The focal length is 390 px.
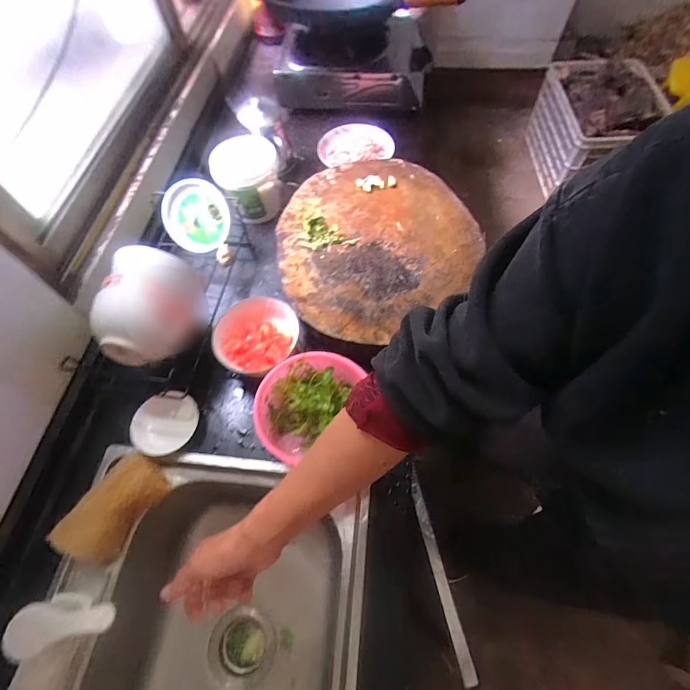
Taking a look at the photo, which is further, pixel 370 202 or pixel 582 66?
pixel 582 66

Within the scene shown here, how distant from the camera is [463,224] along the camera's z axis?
686 mm

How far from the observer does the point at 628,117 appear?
1367mm

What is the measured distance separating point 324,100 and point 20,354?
30.62 inches

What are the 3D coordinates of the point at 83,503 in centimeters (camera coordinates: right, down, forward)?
(-34.9, 21.2, 51.6)

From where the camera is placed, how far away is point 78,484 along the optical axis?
1.901ft

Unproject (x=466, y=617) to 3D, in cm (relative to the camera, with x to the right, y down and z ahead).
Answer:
(32.4, 72.7, 103.3)

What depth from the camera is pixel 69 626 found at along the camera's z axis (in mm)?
418

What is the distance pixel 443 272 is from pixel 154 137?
2.044 feet

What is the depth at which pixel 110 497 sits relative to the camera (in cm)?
52.9

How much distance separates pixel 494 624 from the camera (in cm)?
102.6

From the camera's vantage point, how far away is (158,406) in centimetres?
61.8

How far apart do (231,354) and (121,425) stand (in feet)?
0.69

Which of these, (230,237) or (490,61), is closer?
(230,237)

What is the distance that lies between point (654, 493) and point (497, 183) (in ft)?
5.65

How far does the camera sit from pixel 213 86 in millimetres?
902

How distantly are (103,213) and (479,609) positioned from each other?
1277mm

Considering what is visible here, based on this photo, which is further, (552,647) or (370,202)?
(552,647)

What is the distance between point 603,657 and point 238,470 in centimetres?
108.8

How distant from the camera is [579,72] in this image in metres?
1.48

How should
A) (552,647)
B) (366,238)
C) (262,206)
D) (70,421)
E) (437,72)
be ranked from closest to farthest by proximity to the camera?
(70,421)
(366,238)
(262,206)
(552,647)
(437,72)

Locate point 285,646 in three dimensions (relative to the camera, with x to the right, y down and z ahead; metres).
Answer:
(-0.095, 0.482, 0.619)

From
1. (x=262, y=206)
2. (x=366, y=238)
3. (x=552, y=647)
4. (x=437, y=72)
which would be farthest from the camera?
(x=437, y=72)
